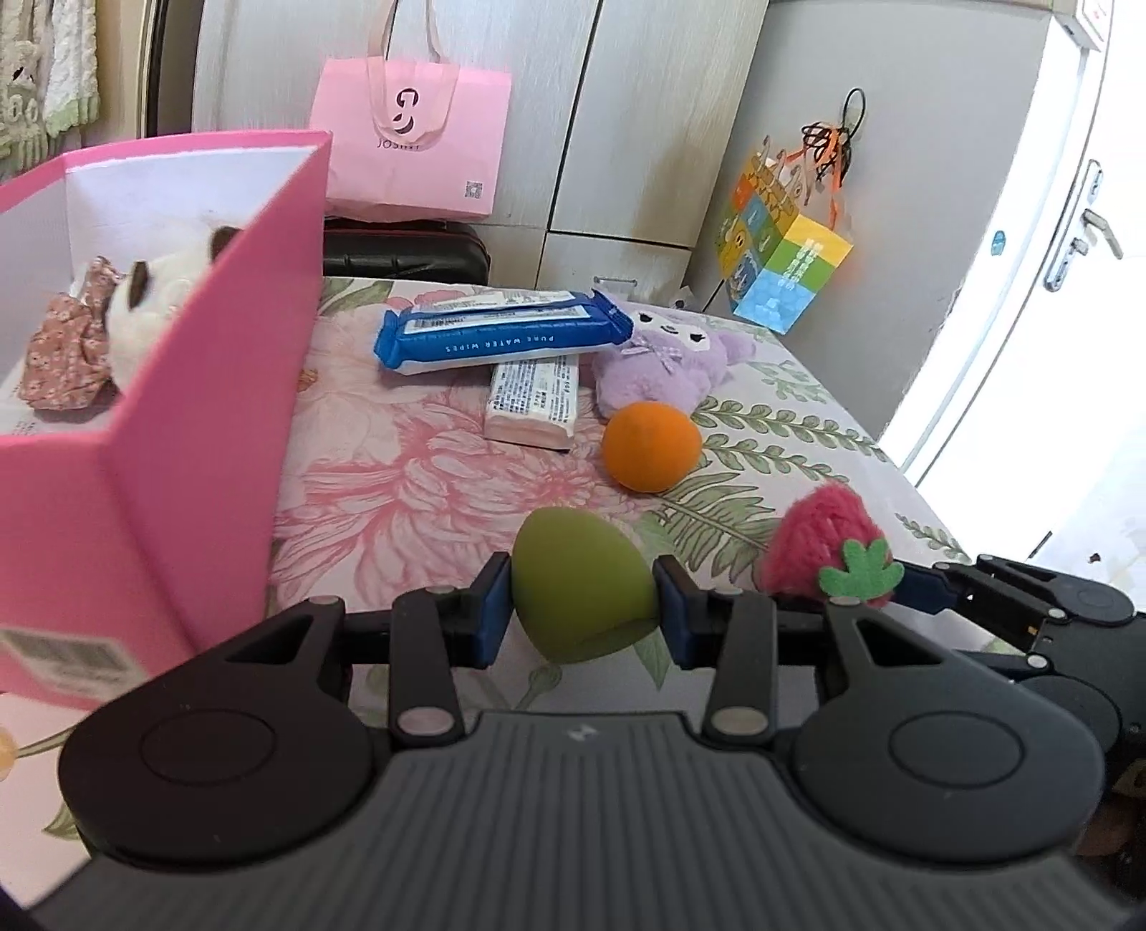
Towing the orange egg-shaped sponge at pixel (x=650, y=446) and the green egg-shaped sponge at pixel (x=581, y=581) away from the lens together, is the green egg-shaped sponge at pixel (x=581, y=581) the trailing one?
yes
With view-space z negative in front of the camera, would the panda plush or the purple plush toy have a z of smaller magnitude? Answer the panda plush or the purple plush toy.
the panda plush
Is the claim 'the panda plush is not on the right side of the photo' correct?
yes
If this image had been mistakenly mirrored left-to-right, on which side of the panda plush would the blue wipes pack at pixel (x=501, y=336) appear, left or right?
left
